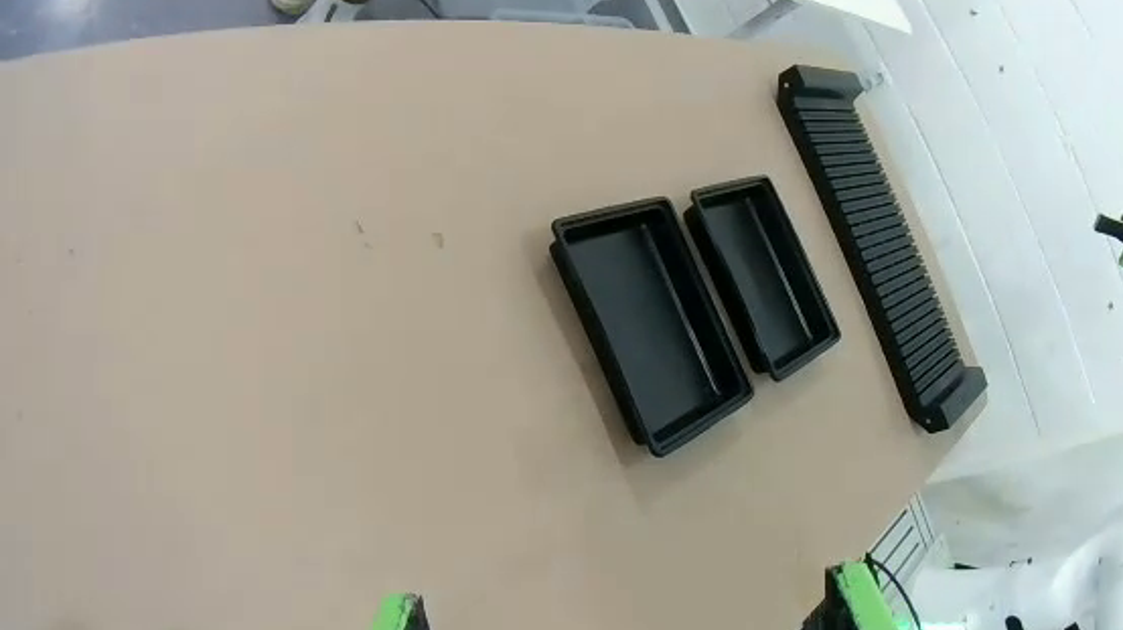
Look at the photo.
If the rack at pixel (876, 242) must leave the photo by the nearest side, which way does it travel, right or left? right
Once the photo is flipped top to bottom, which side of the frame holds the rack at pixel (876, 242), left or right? right
